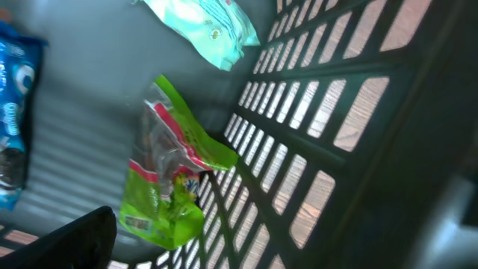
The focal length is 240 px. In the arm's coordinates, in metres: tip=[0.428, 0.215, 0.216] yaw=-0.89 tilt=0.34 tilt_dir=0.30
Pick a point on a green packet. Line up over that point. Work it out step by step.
Green packet: pixel (176, 152)
Where the gripper would land: (222, 159)
Offset right in the picture ≈ -0.039 m
Offset up in the picture ≈ 0.002 m
Picture right, in the arm's axes = (cos(yaw), sin(yaw)) = (cos(-0.89), sin(-0.89)) = (0.629, -0.777)
Picture up, in the arm's axes = (-sin(yaw), cos(yaw)) = (0.777, 0.629)
Move = offset right × picture right + offset up × picture up = -0.039 × (0.629, -0.777) + 0.002 × (0.777, 0.629) = (-0.023, 0.032) m
Target = tip + move = (0.428, 0.215) + (-0.023, 0.032) = (0.405, 0.247) m
Length of the move = √((-0.023)² + 0.032²) = 0.039 m
Lined up before the move (within 0.02 m)? 0.039 ≥ 0.02, so no
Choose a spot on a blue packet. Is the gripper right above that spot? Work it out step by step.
Blue packet: pixel (20, 48)
Where the gripper would land: (222, 159)
Offset right in the picture ≈ -0.177 m
Offset up in the picture ≈ 0.092 m
Picture right, in the arm's axes = (cos(yaw), sin(yaw)) = (cos(-0.89), sin(-0.89)) = (0.629, -0.777)
Picture up, in the arm's axes = (-sin(yaw), cos(yaw)) = (0.777, 0.629)
Move = offset right × picture right + offset up × picture up = -0.177 × (0.629, -0.777) + 0.092 × (0.777, 0.629) = (-0.040, 0.195) m
Target = tip + move = (0.428, 0.215) + (-0.040, 0.195) = (0.388, 0.410) m
Length of the move = √((-0.040)² + 0.195²) = 0.199 m
Lined up (within 0.02 m)? 0.199 ≥ 0.02, so no
